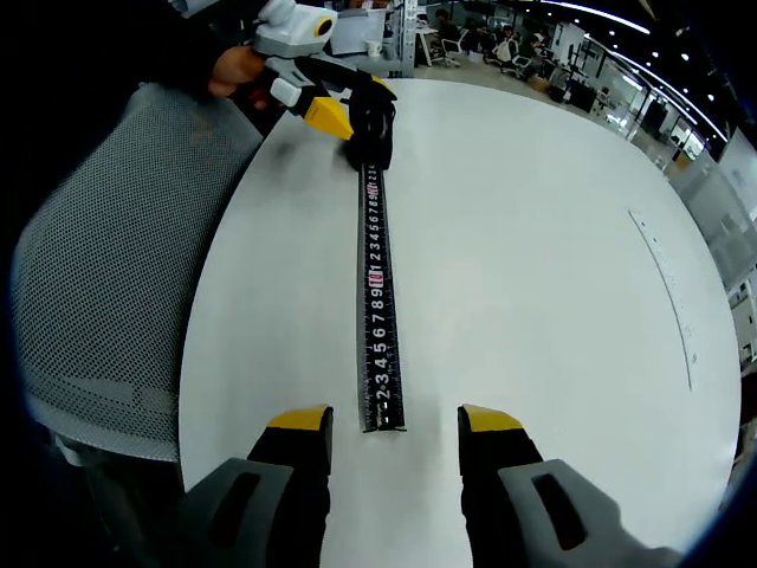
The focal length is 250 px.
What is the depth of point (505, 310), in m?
0.179
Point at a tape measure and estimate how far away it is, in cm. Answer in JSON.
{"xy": [382, 413], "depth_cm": 13.3}
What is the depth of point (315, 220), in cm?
22.1
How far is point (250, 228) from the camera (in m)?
0.220
